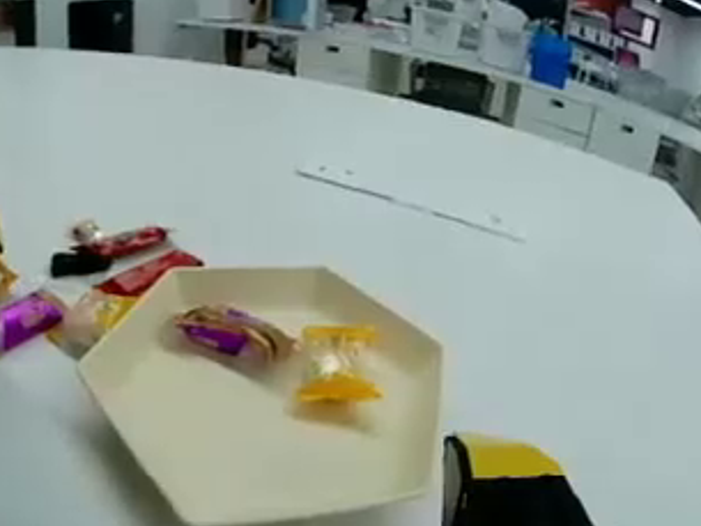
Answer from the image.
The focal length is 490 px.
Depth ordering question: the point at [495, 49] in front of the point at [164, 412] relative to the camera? Nope
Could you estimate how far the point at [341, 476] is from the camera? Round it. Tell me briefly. Approximately 0.24 m.
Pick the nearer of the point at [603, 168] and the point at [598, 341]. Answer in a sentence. Pretty sure it's the point at [598, 341].
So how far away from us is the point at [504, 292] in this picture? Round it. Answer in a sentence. It's 0.45 m away.
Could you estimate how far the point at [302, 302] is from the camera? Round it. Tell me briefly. Maybe 0.36 m.
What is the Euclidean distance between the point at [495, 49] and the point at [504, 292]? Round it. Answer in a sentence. My estimate is 2.25 m.
